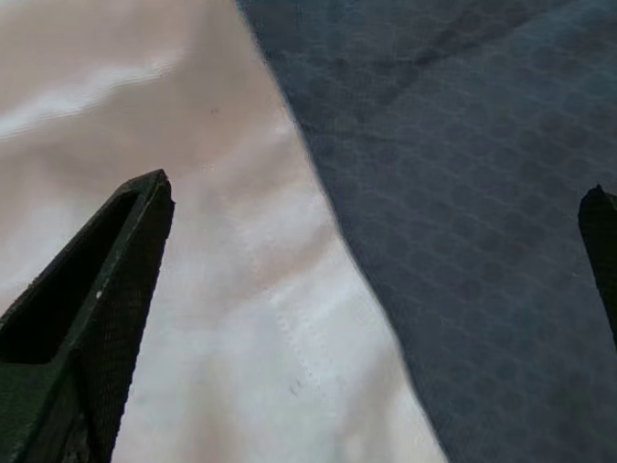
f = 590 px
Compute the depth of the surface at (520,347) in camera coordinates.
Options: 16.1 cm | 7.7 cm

16.1 cm

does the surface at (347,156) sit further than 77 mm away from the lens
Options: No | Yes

Yes

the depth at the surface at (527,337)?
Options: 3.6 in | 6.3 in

6.3 in

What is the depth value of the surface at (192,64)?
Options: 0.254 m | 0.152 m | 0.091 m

0.152 m

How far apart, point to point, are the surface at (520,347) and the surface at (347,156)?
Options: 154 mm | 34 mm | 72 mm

72 mm

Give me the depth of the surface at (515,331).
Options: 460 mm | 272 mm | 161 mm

161 mm

